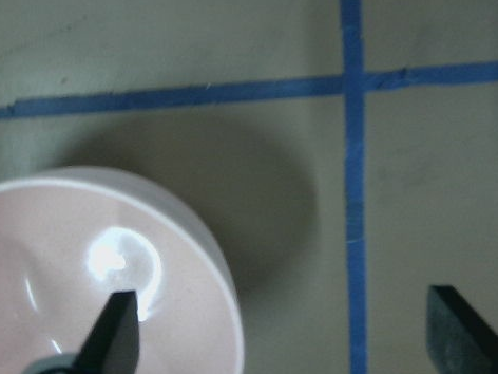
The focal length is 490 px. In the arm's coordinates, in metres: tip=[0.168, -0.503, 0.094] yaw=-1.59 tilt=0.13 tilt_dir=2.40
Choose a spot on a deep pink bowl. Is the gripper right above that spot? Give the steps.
Deep pink bowl: pixel (60, 293)
Spot straight below the gripper: (282, 199)
Offset right in the image ≈ -0.123 m
Offset up in the image ≈ -0.053 m
Image right, in the arm's axes = (cos(yaw), sin(yaw)) = (cos(-1.59), sin(-1.59)) = (-0.019, -1.000)
Image up, in the arm's axes = (-sin(yaw), cos(yaw)) = (1.000, -0.019)
Move = offset right * image right + offset up * image up = -0.123 * (-0.019, -1.000) + (-0.053) * (1.000, -0.019) = (-0.051, 0.124) m
Goal = tip + move = (0.168, -0.503) + (-0.051, 0.124) = (0.117, -0.379) m
Length of the move = sqrt((-0.051)^2 + 0.124^2) = 0.134 m
Lined up (within 0.02 m)? 0.134 >= 0.02, so no
